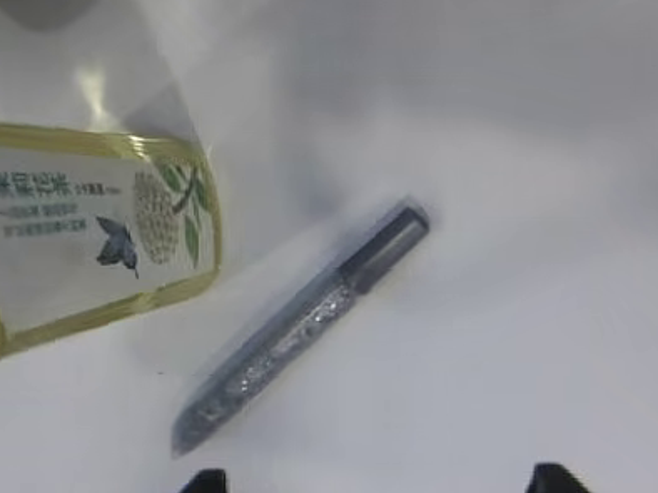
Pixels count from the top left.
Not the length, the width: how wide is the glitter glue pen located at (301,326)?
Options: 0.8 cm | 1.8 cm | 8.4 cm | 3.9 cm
1.8 cm
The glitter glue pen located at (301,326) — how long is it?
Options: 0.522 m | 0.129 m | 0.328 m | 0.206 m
0.129 m
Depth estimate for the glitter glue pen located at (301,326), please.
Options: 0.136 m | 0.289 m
0.289 m
